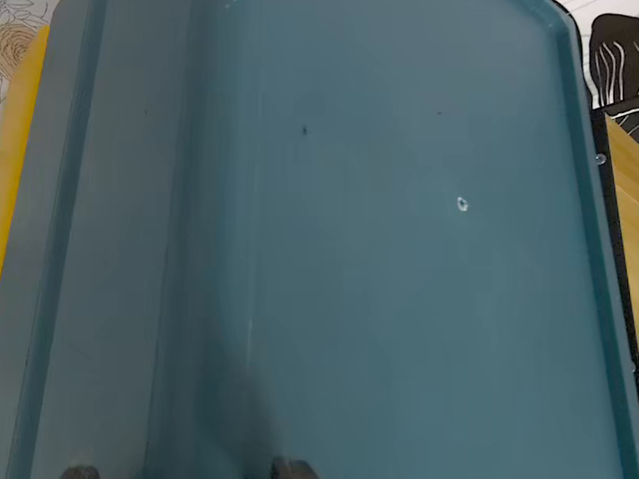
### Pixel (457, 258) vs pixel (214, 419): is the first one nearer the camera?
No.

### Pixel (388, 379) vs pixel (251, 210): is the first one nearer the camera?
No.

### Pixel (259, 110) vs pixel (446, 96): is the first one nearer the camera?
Yes.

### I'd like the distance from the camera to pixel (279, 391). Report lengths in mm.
110 millimeters.

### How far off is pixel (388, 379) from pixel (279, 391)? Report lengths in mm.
36 millimeters.

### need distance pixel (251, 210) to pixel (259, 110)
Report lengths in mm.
24 millimeters.

